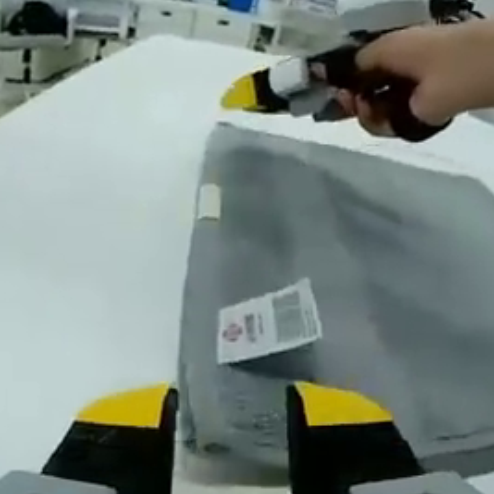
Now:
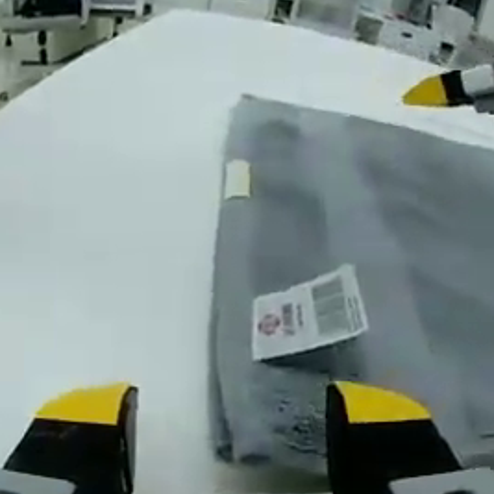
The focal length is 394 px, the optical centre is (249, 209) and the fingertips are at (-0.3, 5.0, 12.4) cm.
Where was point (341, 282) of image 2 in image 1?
[298, 294]
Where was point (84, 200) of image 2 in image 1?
[67, 215]
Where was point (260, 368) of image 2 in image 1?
[225, 371]
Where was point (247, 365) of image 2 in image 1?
[212, 368]
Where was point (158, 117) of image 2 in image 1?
[138, 140]
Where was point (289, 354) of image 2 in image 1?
[250, 358]
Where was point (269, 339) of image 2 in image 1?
[232, 345]
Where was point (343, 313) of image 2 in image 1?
[299, 322]
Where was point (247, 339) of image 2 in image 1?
[212, 345]
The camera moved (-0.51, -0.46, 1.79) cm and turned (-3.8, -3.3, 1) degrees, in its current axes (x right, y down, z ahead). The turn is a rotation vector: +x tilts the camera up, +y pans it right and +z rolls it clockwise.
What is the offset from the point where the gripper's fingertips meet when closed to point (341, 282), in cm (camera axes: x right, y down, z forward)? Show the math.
In image 1: (298, 294)
Lens distortion: too large to triangulate
Depth by eye: about 16.3 cm
Right of the camera = (x - centre x) * depth / focal length = (341 - 249) * 16.3 / 394 = 3.8 cm
Down from the camera = (y - centre y) * depth / focal length = (282 - 209) * 16.3 / 394 = 3.0 cm
From the fingertips = (right, down, depth) - fingertips = (3.8, 3.0, 16.3) - (-0.3, 5.0, 12.4) = (4.1, -2.0, 3.9) cm
Would the fingertips close on that exact spot? no
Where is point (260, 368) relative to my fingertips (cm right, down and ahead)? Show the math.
In image 1: (225, 371)
Lens distortion: significant, but it mostly cancels in the depth
Corrected for the turn = (225, 371) rotated by (3.8, 3.3, -1) degrees = (251, 341)
Parallax in y = 341 - 368 = -27 px
Pixels from centre = 341 - 209 = 132 px
Depth = (focal length * move down - pixels from centre * move ahead) / parallax = (394 * (-0.46) - 132 * 1.79) / (-27) = (-181.24 - 236.28) / (-27) = -417.52 / (-27) = 15.5 cm
Right of the camera: about 0.5 cm
Down from the camera: about 6.6 cm
From the fingertips = (right, down, depth) - fingertips = (0.5, 6.6, 15.5) - (-0.3, 5.0, 12.4) = (0.8, 1.6, 3.1) cm
Would the fingertips close on that exact spot? no
